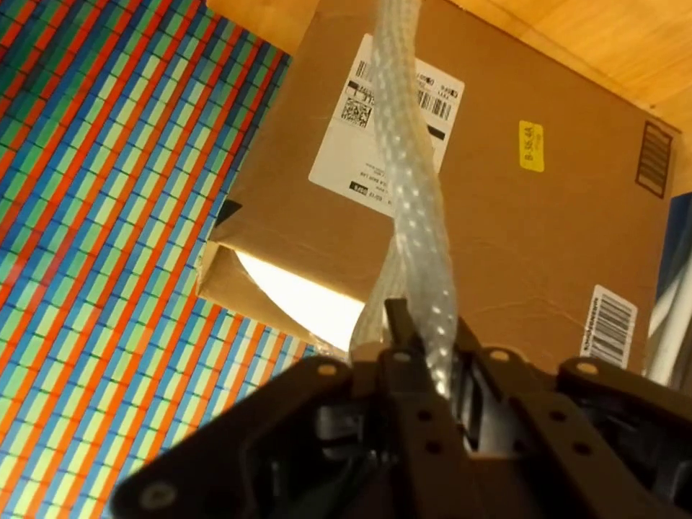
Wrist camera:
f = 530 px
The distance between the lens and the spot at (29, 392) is 73.0 cm.
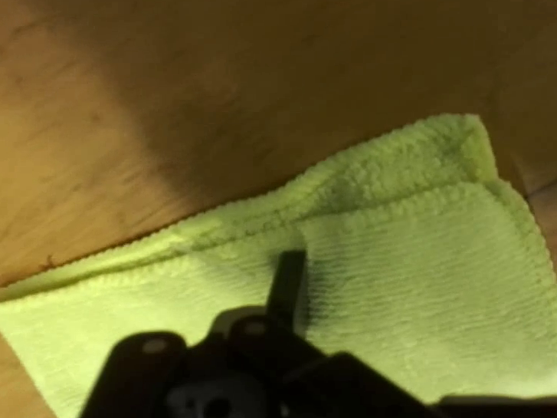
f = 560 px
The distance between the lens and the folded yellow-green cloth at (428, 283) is 15.4 cm.
